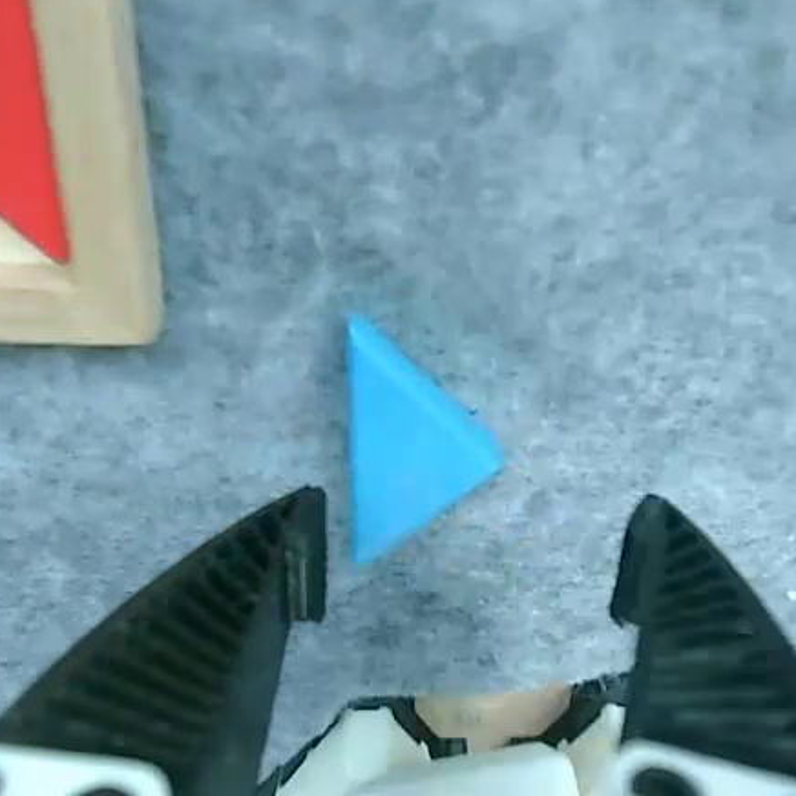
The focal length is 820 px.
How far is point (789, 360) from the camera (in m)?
0.133
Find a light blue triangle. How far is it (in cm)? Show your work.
Pixel: (420, 450)
Edges: (349, 439), (491, 434)
Size in the image = sqrt((491 - 349)^2 + (439 - 434)^2) = 142 px
Actual size ≈ 2.5 cm
Distance = focal length * actual size / size in the image = 820 * 2.5 / 142 = 14.4 cm
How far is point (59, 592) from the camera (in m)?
0.158
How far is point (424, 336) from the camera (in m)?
0.131
